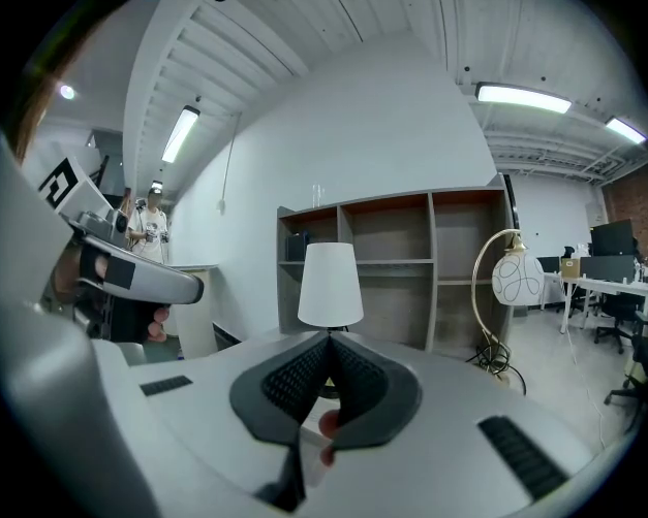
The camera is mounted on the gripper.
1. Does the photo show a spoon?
no
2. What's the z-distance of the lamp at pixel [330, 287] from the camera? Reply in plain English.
310 millimeters.
